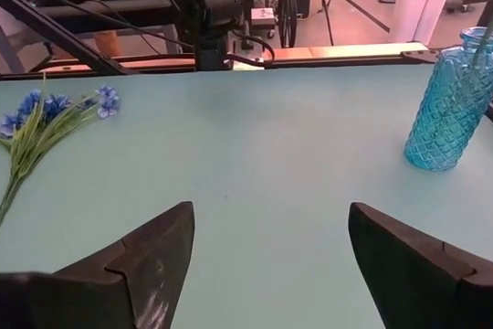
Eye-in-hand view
**If y counts upward from the bottom of the image, does min(y of the green stem at (15, 181), y of the vase at (467, 76)) equal the y of the green stem at (15, 181)?**
Yes

**From the camera's view, which side of the vase at (467, 76) faces away from the green stem at (15, 181), left or right, so a sideways reach there won't hit the green stem at (15, 181)?**
Right

**If a tool sweeps the green stem at (15, 181) rightward in the camera image, does the green stem at (15, 181) get closer to the vase at (467, 76)?**
Yes

